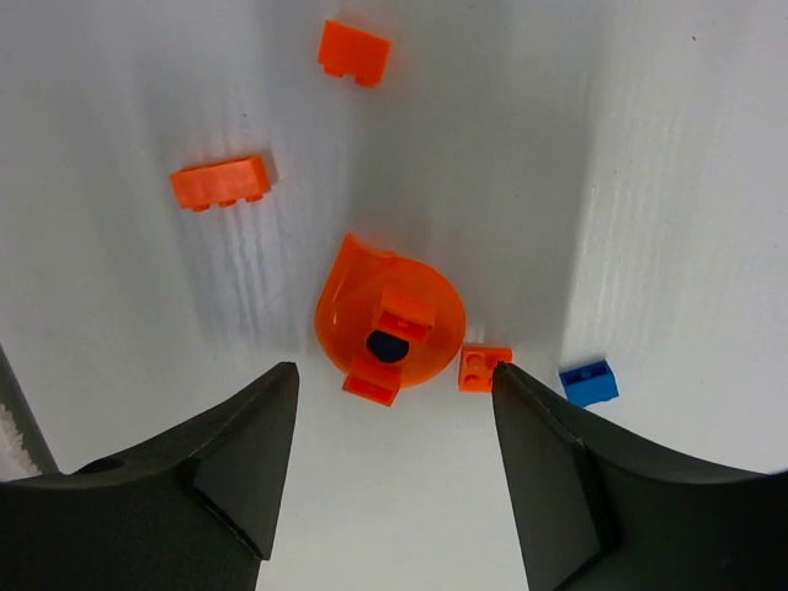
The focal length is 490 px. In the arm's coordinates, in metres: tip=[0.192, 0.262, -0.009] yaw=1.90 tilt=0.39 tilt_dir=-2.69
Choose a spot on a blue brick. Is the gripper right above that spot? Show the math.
Blue brick: pixel (589, 384)
Where the gripper would land: (393, 371)
Error right in the image ~ 0.063 m
Error up in the image ~ -0.008 m
Image right, in the arm's axes = (cos(yaw), sin(yaw)) = (cos(1.90), sin(1.90)) = (-0.323, 0.946)
Image up, in the arm's axes = (-sin(yaw), cos(yaw)) = (-0.946, -0.323)
Move = error right * image right + error up * image up = 0.063 * (-0.323, 0.946) + (-0.008) * (-0.946, -0.323) = (-0.013, 0.062) m
Goal = tip + move = (0.192, 0.262) + (-0.013, 0.062) = (0.179, 0.324) m
Length of the move = sqrt((-0.013)**2 + 0.062**2) = 0.063 m
Lined up (within 0.02 m)? 0.063 >= 0.02, so no
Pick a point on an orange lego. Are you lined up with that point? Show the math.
Orange lego: pixel (219, 184)
Where the gripper would land: (393, 371)
Error right in the image ~ -0.046 m
Error up in the image ~ 0.056 m
Image right, in the arm's axes = (cos(yaw), sin(yaw)) = (cos(1.90), sin(1.90)) = (-0.323, 0.946)
Image up, in the arm's axes = (-sin(yaw), cos(yaw)) = (-0.946, -0.323)
Move = error right * image right + error up * image up = -0.046 * (-0.323, 0.946) + 0.056 * (-0.946, -0.323) = (-0.038, -0.062) m
Goal = tip + move = (0.192, 0.262) + (-0.038, -0.062) = (0.154, 0.200) m
Length of the move = sqrt((-0.038)**2 + (-0.062)**2) = 0.073 m
Lined up (within 0.02 m)? 0.073 >= 0.02, so no
